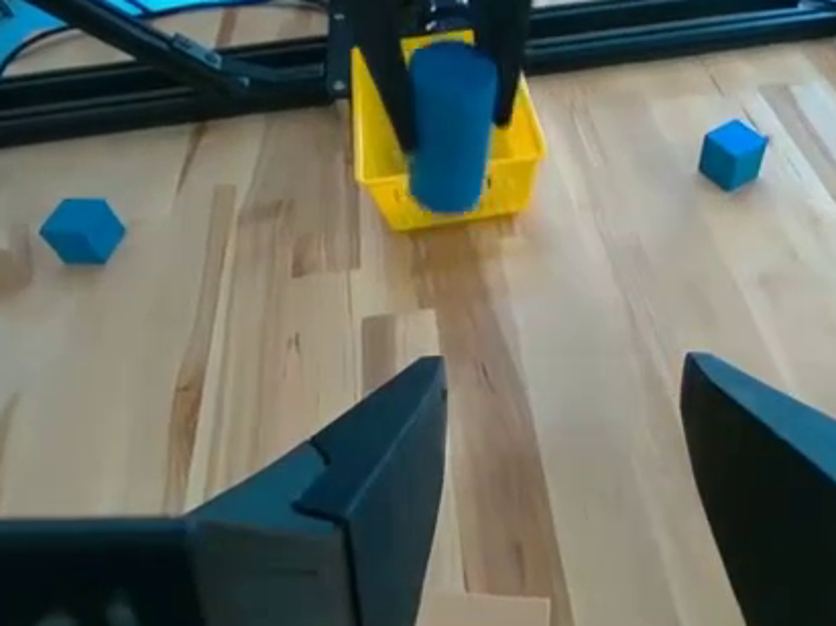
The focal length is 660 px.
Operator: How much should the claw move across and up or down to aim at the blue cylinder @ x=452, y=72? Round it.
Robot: The gripper is lined up with the blue cylinder once it moves 3 centimeters to the left and 4 centimeters up.
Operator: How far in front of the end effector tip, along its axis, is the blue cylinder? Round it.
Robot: The approach depth from the fingertips to the blue cylinder is about 13 centimeters.
